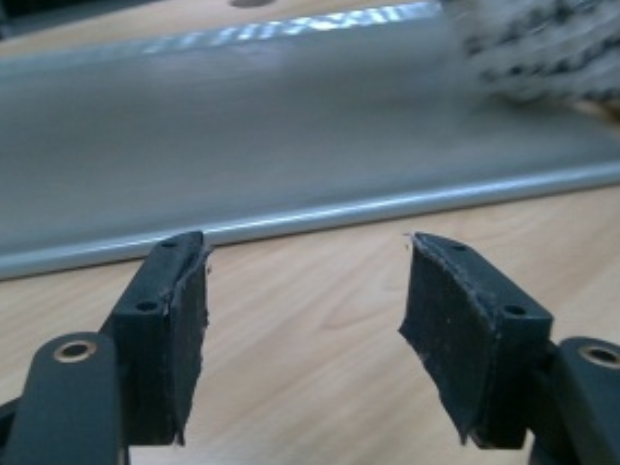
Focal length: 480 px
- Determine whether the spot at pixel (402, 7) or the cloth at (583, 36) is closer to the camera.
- the cloth at (583, 36)
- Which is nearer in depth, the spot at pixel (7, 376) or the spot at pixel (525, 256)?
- the spot at pixel (7, 376)
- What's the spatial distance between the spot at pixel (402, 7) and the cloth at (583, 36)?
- 26.1 cm
